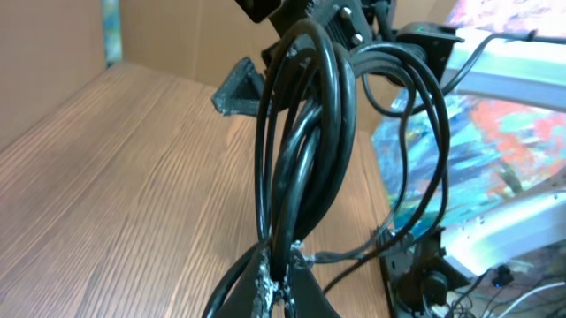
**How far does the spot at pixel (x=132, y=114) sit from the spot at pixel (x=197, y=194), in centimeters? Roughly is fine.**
29 centimetres

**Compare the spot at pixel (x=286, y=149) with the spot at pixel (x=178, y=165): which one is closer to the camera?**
The spot at pixel (x=286, y=149)

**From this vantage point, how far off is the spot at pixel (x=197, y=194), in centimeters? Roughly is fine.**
57 centimetres

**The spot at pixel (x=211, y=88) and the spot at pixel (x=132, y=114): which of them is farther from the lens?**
The spot at pixel (x=211, y=88)

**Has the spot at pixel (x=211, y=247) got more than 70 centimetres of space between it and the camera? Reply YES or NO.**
NO

